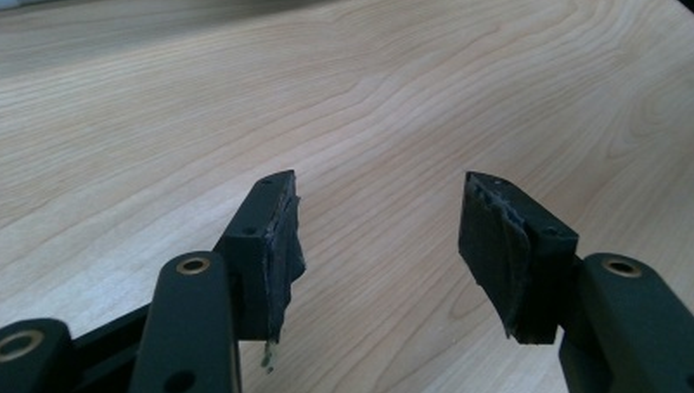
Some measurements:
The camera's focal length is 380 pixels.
lens-to-point [414, 274] distance (millimetres):
176
Euclidean point [414, 274]–point [615, 59] (millimetres):
311
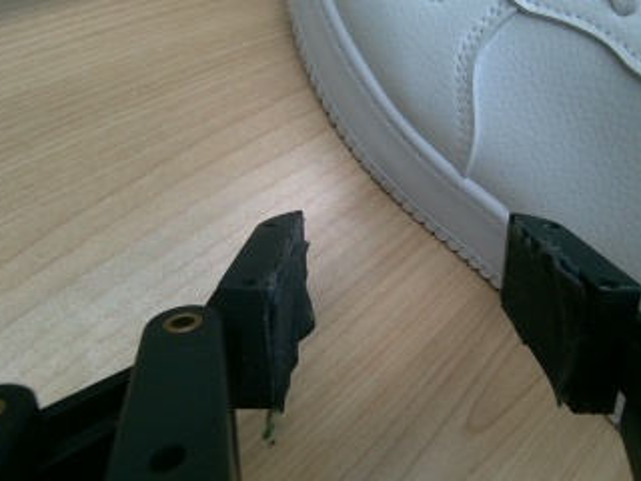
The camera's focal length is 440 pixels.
lens-to-point [373, 193] distance (millimetres):
155
Euclidean point [227, 25]–point [301, 85] (millimetres):
36
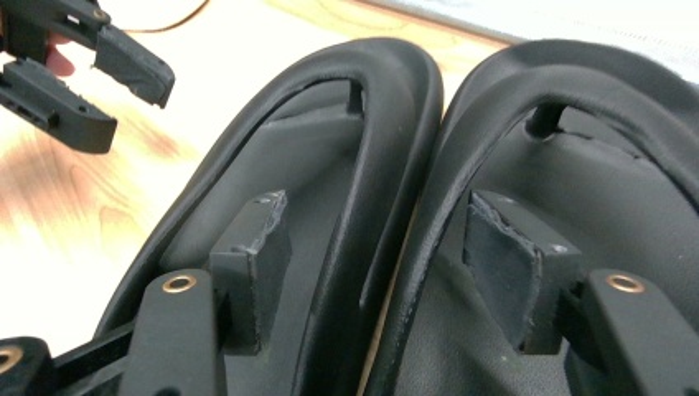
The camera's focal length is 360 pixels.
lens-to-point [38, 258] distance (millimetres):
206
Euclidean point [538, 311]–point [228, 282] (millimetres):
62
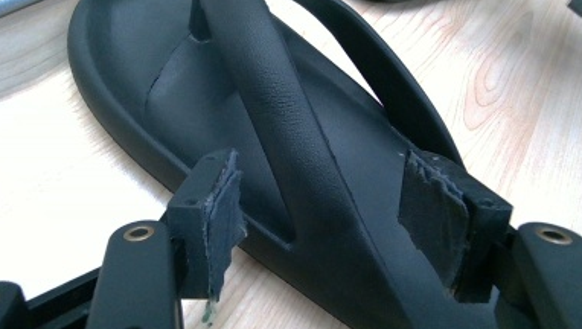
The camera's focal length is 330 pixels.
lens-to-point [393, 273] distance (millimetres):
138
Euclidean point [311, 317]–point [37, 145] (millimetres):
144
